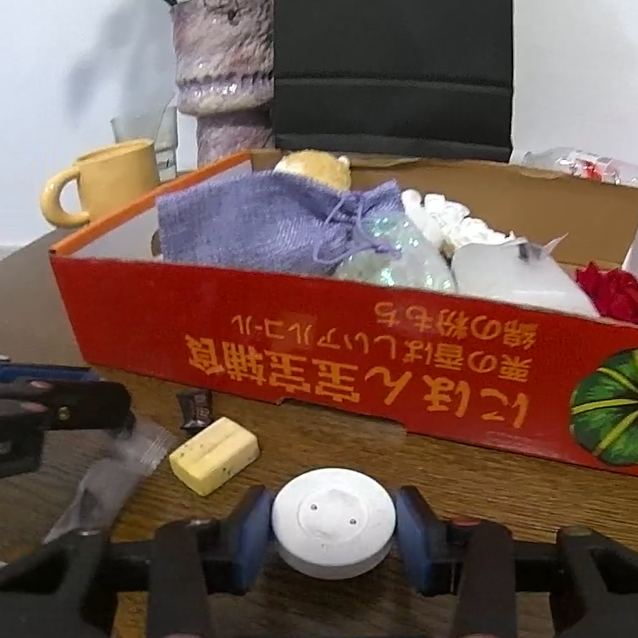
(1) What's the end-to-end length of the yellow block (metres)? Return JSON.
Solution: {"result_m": 0.034}
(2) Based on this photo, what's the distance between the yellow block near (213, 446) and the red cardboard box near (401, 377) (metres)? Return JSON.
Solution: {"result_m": 0.079}
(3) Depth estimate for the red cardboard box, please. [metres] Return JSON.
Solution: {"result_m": 0.198}
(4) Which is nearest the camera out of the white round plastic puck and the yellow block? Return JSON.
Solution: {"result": "white round plastic puck"}
